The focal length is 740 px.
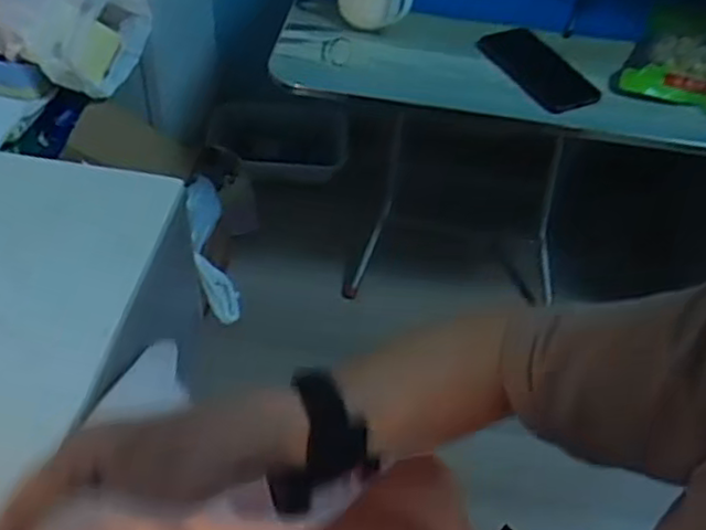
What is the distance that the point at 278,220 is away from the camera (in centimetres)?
166.9

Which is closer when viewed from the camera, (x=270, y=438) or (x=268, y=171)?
(x=270, y=438)

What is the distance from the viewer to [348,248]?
5.849 ft

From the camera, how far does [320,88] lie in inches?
33.93

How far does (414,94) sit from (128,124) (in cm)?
55.1

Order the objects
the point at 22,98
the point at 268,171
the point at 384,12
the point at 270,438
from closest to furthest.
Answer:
the point at 270,438 → the point at 384,12 → the point at 22,98 → the point at 268,171

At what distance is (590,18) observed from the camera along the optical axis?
0.973 meters

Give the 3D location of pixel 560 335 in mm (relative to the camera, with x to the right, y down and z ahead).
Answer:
(119, 40, 424)

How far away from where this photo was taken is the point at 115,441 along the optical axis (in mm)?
368

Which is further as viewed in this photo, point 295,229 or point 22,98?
point 295,229

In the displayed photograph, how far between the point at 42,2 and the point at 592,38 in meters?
0.738

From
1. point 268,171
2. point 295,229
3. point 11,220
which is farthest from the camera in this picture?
point 295,229

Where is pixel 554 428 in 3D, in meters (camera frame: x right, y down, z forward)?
(0.121, 0.099, 0.446)

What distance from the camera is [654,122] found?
87.1cm

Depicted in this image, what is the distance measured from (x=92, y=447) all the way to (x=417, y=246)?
3.143 feet

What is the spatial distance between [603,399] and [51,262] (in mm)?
652

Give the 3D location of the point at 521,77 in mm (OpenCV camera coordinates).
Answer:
(207, -230, 913)

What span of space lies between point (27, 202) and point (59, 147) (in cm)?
25.3

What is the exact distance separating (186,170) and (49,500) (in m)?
1.010

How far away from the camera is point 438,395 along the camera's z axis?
1.460 feet

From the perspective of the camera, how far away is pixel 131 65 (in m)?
1.136

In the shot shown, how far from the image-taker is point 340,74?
867 mm

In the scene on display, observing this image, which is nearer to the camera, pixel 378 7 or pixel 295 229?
pixel 378 7
